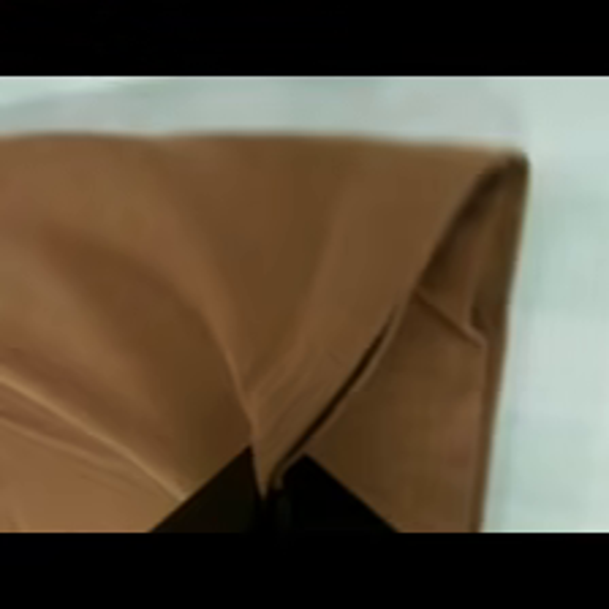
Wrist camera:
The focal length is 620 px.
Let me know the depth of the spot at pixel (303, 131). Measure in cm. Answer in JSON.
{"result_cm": 23.2}
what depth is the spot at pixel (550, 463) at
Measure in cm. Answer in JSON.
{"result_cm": 23.5}
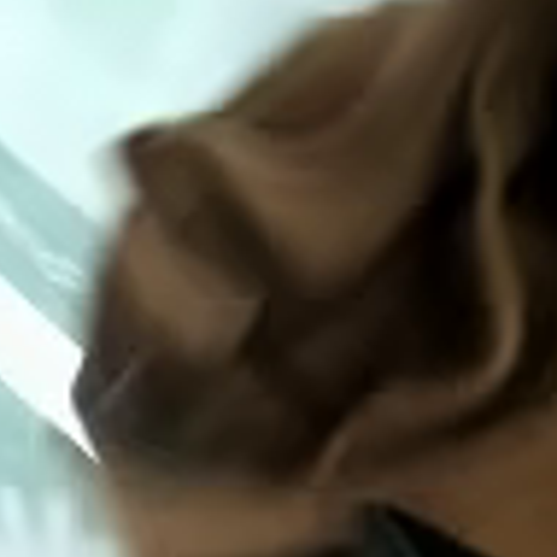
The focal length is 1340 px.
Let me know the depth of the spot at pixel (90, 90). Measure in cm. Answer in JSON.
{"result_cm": 35.5}
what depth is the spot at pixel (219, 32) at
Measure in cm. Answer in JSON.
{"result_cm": 32.5}
